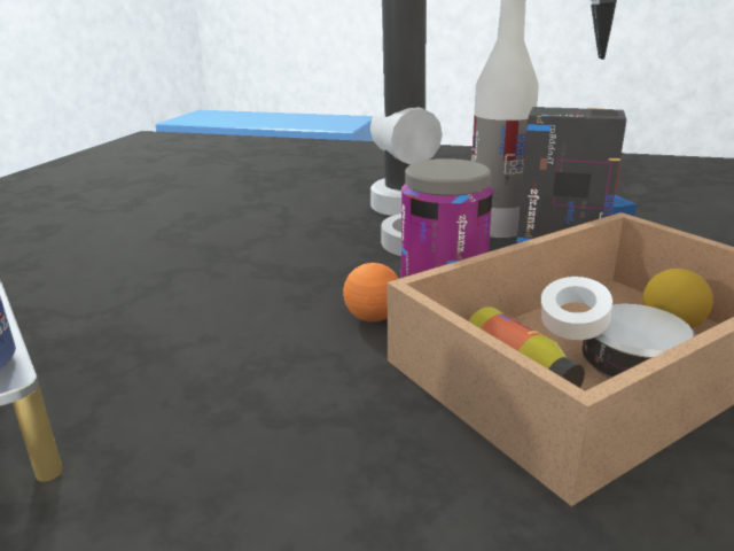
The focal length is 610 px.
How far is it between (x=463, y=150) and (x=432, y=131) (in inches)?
16.28

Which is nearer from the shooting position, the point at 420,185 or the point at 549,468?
the point at 549,468

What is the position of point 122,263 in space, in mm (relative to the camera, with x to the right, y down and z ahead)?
(-295, -15, 735)

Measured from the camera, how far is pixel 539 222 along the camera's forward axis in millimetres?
680

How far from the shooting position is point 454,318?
1.447ft

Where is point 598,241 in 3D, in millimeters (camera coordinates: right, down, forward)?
(236, -34, 621)

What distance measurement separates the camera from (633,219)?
2.045 feet

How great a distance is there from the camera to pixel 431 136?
0.832 m

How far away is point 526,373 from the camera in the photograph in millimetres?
381

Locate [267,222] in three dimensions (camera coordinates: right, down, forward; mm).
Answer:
(-140, -75, 860)

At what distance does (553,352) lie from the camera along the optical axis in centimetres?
46.0

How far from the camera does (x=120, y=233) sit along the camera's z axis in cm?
82.9

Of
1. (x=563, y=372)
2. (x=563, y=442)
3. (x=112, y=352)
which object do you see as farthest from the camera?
(x=112, y=352)

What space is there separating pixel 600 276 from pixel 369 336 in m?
0.263

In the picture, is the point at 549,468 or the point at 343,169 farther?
the point at 343,169

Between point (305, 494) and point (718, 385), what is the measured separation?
30.1 centimetres

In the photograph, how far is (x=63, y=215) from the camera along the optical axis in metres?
0.904

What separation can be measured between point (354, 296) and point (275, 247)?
240 millimetres

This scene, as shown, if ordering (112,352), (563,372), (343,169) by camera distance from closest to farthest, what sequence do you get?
(563,372), (112,352), (343,169)

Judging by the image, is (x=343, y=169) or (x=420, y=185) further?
(x=343, y=169)

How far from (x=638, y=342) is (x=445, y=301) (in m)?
0.156

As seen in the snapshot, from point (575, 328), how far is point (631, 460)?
0.115m

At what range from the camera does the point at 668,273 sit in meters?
0.547
